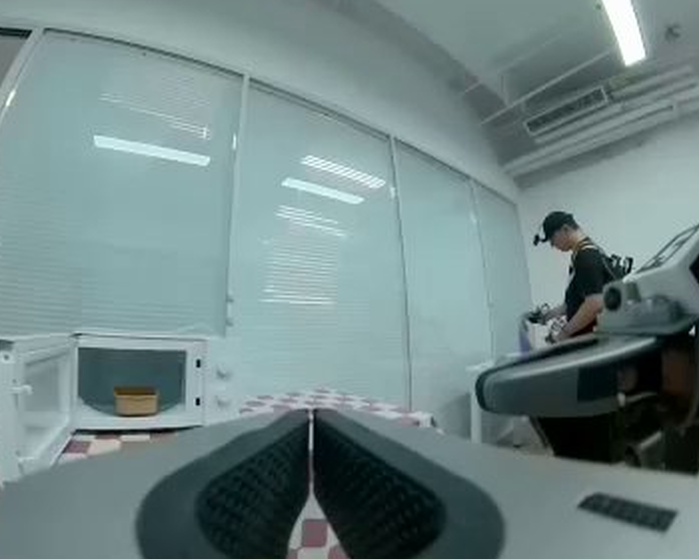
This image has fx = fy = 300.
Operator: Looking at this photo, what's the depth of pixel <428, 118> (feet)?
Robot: It's roughly 7.7 ft from the lens.
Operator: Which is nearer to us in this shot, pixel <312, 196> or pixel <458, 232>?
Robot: Pixel <312, 196> is closer.
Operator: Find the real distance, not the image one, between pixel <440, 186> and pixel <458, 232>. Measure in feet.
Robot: It's about 1.3 ft.
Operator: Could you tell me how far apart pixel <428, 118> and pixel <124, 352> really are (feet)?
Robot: It's about 8.6 ft.
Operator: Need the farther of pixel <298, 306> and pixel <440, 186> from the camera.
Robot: My answer is pixel <440, 186>.
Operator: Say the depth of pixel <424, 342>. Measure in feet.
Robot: The camera is 6.2 ft from pixel <424, 342>.
